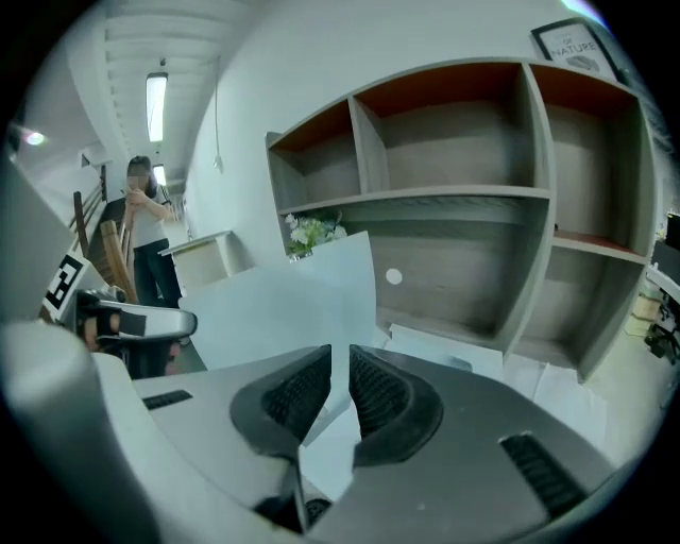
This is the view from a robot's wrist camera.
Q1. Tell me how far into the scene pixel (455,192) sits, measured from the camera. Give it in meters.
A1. 0.195 meters

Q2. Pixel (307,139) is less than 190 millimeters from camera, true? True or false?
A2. False

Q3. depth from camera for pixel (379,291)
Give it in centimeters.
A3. 50.5 centimeters

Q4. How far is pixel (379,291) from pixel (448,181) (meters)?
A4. 0.362 meters

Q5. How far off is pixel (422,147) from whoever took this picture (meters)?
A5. 0.285 meters

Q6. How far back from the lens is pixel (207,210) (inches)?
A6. 62.2 inches

